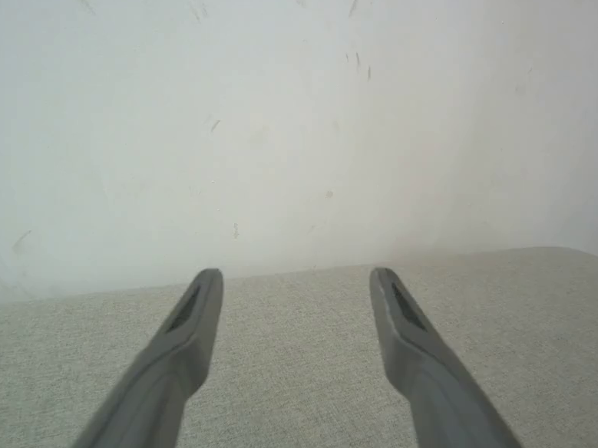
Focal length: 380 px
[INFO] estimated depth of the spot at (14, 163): 14.1in
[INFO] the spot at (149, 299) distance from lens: 12.3in
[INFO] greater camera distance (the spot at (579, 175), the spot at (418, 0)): The spot at (579, 175)
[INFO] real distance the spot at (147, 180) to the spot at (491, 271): 15.5in
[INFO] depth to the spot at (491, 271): 16.7in
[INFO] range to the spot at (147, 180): 16.1in
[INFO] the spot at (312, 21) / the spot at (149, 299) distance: 12.6in
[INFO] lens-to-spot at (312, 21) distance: 15.8in
